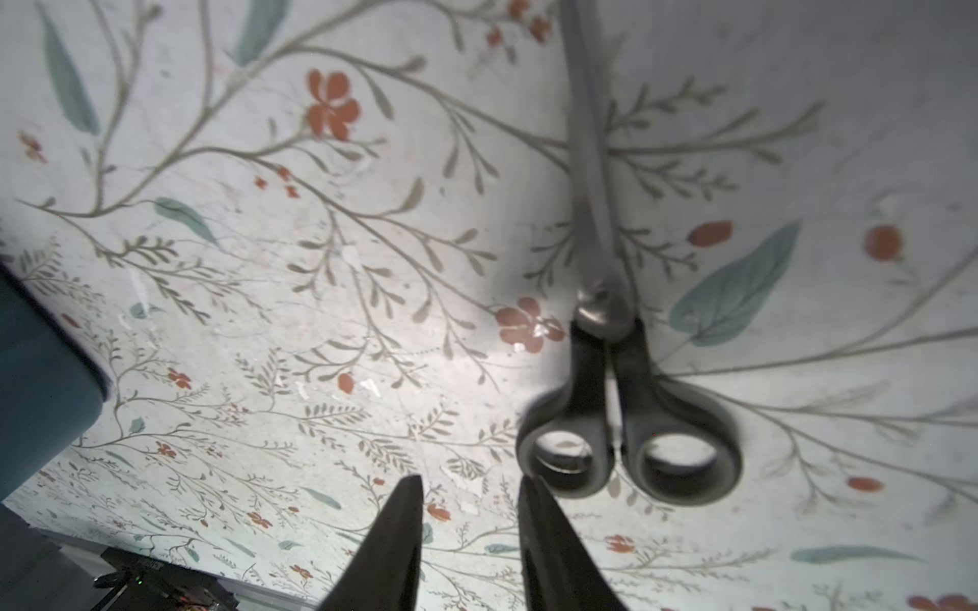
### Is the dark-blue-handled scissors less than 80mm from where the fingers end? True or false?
true

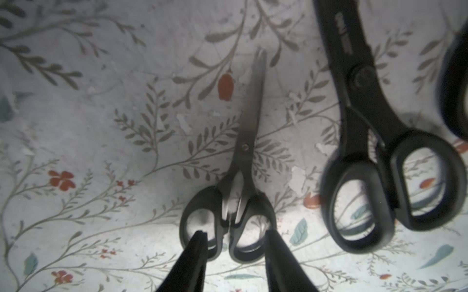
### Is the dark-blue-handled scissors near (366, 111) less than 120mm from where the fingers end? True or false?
true

